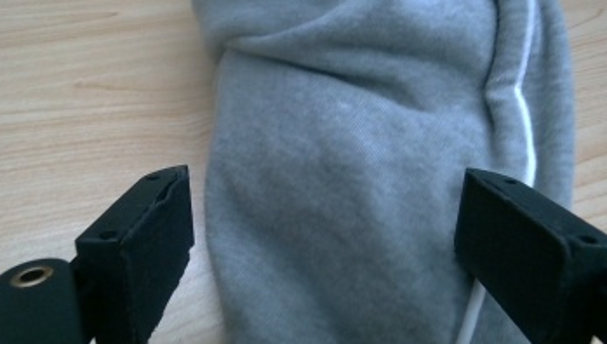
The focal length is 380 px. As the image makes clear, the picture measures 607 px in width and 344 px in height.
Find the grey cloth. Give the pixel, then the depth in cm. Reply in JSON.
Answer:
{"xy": [371, 160], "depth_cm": 11.6}

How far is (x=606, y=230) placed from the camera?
183 mm

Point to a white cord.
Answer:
[526, 125]

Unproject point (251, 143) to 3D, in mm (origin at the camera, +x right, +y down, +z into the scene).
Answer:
(-19, -10, 136)

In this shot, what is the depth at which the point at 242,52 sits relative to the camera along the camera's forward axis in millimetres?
158

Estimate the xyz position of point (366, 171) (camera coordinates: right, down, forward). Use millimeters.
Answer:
(19, 0, 115)

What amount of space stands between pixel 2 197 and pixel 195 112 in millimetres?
89

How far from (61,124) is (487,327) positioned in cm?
18.7

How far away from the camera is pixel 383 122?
5.29 inches

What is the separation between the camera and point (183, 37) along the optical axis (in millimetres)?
216

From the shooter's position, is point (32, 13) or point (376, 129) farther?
point (32, 13)

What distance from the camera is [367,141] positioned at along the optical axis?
12.1cm

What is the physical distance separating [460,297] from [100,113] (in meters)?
0.17

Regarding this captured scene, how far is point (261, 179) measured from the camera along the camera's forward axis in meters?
0.13

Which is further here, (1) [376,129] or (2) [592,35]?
(2) [592,35]

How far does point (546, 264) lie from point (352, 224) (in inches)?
2.04

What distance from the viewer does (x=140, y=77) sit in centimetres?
19.3

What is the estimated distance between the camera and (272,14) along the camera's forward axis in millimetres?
142

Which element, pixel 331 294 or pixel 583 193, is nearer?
pixel 331 294
